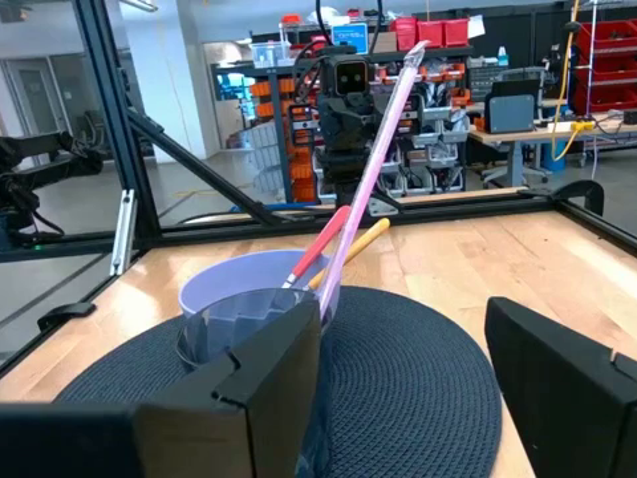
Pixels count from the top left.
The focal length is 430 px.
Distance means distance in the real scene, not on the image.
The Euclidean distance from the spot at pixel (20, 56) to the spot at pixel (223, 19) measures 7.3 ft.
The Euclidean distance from the spot at pixel (3, 82) to the spot at pixel (223, 104) measures 7.6 ft.
The Euclidean distance from the spot at pixel (483, 109) to the spot at pixel (605, 174) measures 8.5 ft.
The distance from the camera to the spot at pixel (223, 104) minus the distance to the spot at pixel (605, 174) comes out to 4.1 ft.
